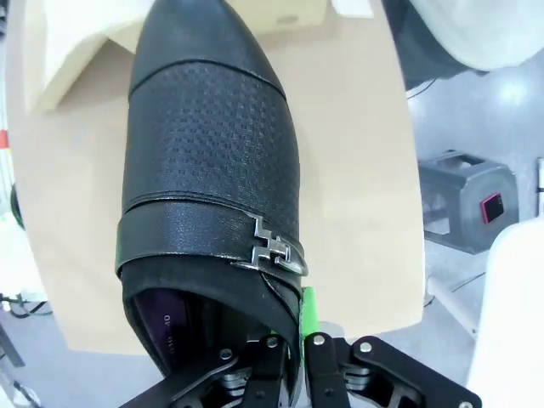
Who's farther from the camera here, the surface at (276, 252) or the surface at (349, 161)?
the surface at (349, 161)
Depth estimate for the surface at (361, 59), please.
approx. 0.323 m
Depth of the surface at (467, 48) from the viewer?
approx. 0.347 m
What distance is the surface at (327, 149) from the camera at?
approx. 0.347 m
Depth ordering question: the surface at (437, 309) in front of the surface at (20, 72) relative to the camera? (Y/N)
N
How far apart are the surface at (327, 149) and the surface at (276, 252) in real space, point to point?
approx. 0.258 m
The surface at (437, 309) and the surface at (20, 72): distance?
approx. 1.711 m
